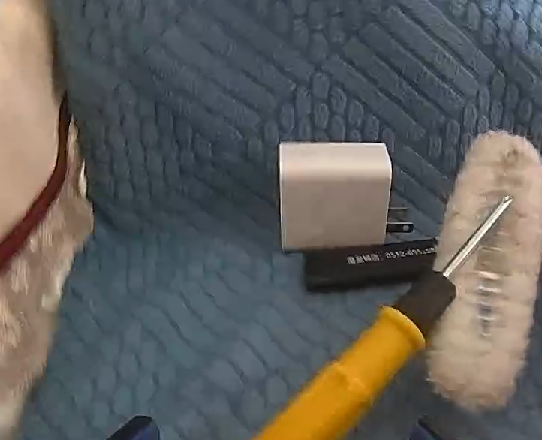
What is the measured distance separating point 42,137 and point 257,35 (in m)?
0.104

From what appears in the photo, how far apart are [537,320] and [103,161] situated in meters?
0.217

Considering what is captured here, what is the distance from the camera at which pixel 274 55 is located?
254mm

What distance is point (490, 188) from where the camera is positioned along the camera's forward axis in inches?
8.27

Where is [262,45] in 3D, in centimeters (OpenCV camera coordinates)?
(-0.4, -8.0, 25.0)

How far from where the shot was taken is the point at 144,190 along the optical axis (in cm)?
27.6

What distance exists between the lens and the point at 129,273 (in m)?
0.260

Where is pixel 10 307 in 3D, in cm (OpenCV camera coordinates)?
(-10.2, 3.1, 20.3)

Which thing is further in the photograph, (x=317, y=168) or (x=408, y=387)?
(x=317, y=168)

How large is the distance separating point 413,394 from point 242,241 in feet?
0.377

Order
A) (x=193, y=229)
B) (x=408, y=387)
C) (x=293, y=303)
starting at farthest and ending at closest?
(x=193, y=229) > (x=293, y=303) > (x=408, y=387)

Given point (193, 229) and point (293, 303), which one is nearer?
point (293, 303)

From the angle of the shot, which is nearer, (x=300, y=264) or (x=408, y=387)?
(x=408, y=387)

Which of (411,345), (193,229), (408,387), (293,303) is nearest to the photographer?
(411,345)

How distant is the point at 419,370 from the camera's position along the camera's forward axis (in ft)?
0.702

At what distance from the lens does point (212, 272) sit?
26.2cm

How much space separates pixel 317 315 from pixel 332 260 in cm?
3.2

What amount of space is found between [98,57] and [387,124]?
14.1 cm

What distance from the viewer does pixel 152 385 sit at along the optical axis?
0.693 feet

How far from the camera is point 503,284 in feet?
0.642

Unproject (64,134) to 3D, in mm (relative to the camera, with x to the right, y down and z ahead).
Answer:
(-96, -42, 251)

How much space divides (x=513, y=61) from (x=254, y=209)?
0.493ft

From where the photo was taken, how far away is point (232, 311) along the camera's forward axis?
0.798ft
